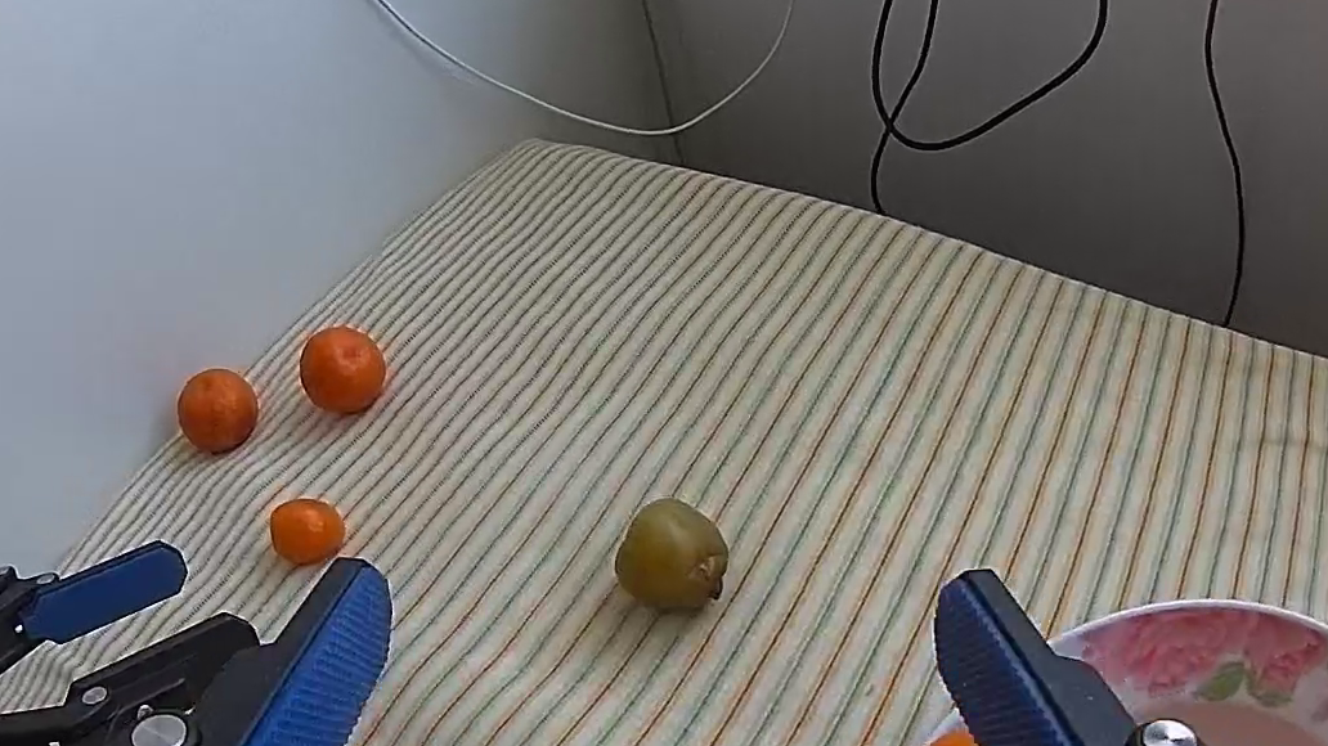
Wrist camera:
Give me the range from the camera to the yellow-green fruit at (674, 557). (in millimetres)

about 223 millimetres

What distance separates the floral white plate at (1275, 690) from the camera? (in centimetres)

about 14.8 centimetres

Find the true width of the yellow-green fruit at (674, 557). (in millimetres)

about 32 millimetres

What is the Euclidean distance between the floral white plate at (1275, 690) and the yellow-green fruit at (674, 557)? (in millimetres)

about 178 millimetres

